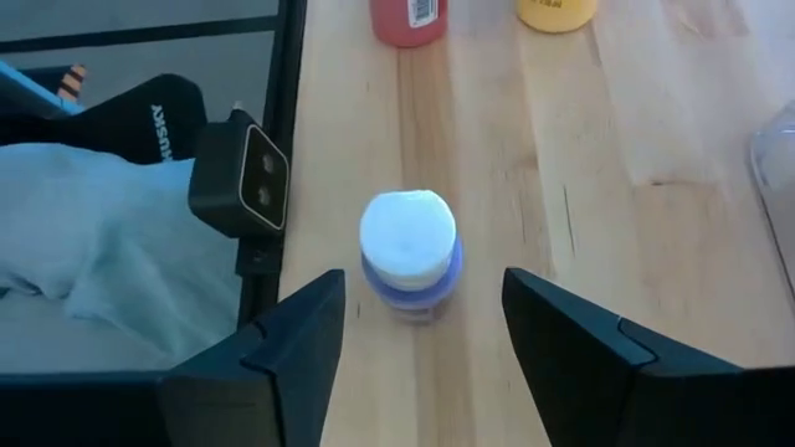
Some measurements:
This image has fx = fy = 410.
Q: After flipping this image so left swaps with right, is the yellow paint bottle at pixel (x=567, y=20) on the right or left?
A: Left
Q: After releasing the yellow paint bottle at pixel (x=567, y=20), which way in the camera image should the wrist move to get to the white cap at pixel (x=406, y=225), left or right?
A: Left
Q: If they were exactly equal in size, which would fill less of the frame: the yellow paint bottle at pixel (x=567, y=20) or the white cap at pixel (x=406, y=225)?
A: The yellow paint bottle
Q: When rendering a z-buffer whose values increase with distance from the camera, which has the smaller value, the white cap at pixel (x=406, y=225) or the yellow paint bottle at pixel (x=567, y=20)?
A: The white cap
